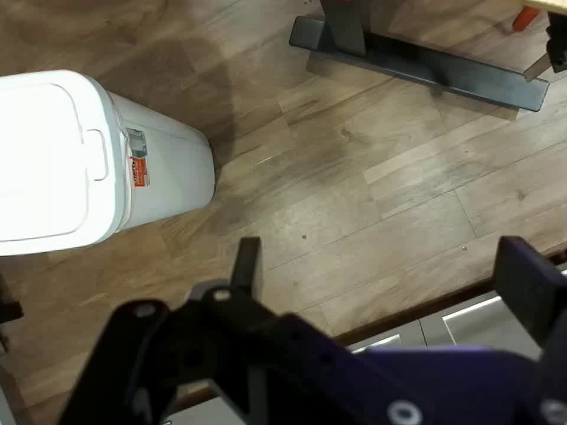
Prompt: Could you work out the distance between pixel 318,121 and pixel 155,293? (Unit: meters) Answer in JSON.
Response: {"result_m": 0.75}

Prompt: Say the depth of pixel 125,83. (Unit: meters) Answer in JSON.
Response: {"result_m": 1.38}

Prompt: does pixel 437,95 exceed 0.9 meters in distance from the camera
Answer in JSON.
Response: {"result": true}

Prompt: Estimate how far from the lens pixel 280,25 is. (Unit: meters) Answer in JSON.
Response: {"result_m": 1.25}

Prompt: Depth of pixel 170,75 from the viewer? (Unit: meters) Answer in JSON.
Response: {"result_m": 1.34}

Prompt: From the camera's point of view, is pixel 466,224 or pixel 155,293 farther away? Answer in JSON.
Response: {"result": "pixel 155,293"}

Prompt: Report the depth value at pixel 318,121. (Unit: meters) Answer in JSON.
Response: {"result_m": 1.24}

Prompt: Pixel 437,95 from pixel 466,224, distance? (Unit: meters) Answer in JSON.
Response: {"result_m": 0.36}

